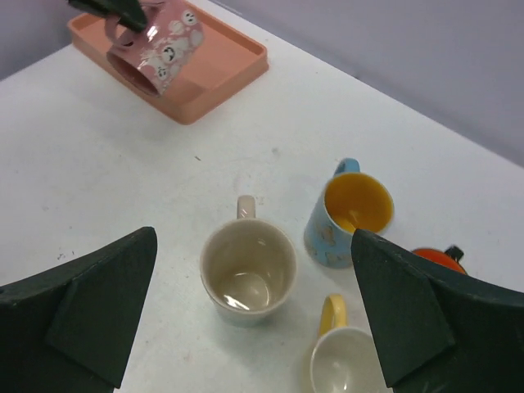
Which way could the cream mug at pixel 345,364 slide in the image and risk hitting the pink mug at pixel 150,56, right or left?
left
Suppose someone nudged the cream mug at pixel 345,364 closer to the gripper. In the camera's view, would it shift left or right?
left
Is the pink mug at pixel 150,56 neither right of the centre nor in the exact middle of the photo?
yes
